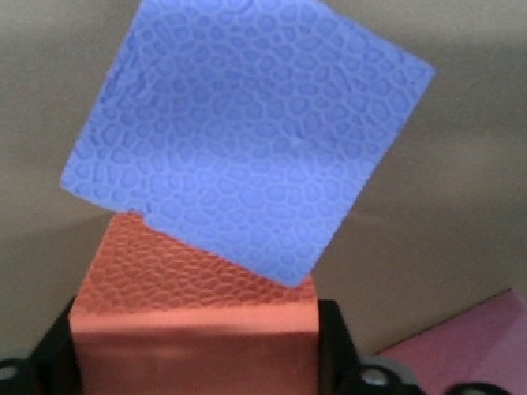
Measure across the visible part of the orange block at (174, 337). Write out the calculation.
True size ≈ 5.7 cm
Opposite edges: (73, 337), (318, 337)
Apparent size = 318 - 73 = 245 px
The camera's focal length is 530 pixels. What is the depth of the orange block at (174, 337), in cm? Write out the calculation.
Distance = focal length * true size / apparent size = 530 * 5.7 / 245 = 12.3 cm
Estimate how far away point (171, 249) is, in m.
0.14
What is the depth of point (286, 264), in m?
0.12
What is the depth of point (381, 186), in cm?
17.9
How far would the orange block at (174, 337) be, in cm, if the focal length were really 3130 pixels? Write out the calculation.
Distance = focal length * true size / apparent size = 3130 * 5.7 / 245 = 72.8 cm
